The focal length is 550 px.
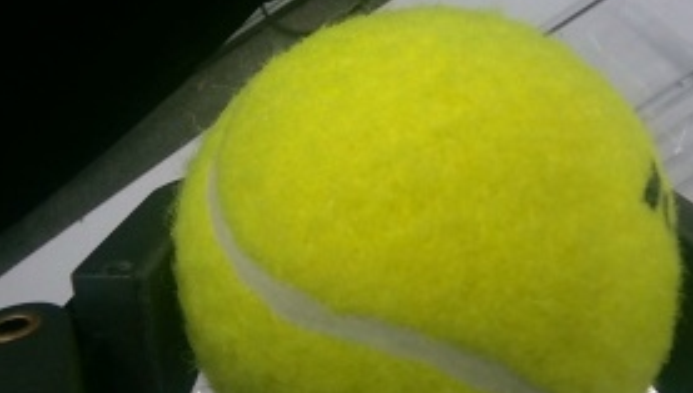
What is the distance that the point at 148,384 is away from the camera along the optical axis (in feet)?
0.24

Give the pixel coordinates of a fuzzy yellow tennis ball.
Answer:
(426, 251)

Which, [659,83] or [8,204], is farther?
[8,204]

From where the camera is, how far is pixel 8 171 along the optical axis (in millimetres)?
1117

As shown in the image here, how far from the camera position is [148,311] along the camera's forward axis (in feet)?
0.24

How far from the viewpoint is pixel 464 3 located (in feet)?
0.89

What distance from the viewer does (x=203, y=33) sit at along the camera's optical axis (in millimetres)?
1128

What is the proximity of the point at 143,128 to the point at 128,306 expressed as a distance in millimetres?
1271

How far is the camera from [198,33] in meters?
1.12

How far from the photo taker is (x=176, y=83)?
3.868 ft

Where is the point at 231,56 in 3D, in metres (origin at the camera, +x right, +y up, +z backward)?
(-0.265, 0.323, -1.282)

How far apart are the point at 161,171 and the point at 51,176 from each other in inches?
41.09

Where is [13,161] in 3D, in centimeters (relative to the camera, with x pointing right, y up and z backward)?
(-66.2, 6.9, -110.6)

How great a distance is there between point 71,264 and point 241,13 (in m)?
0.95

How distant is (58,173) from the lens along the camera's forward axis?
119.1cm

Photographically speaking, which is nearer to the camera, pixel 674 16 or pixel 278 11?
pixel 674 16

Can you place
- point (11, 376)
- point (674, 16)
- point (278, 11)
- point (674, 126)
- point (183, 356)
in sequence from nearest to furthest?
1. point (11, 376)
2. point (183, 356)
3. point (674, 126)
4. point (674, 16)
5. point (278, 11)

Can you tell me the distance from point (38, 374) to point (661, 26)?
0.26m
